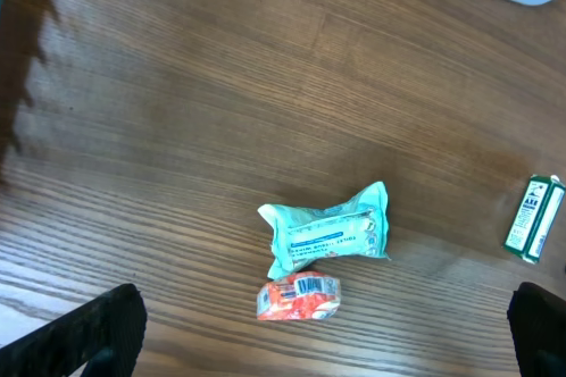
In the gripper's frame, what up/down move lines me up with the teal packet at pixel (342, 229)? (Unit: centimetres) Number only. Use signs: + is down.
12.2

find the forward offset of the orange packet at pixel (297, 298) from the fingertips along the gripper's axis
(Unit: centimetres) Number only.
17.5

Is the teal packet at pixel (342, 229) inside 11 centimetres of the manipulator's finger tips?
no

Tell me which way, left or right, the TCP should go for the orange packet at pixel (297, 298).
left

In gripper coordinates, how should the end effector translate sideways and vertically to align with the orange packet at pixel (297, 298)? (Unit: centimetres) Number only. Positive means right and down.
-2.9, 17.2

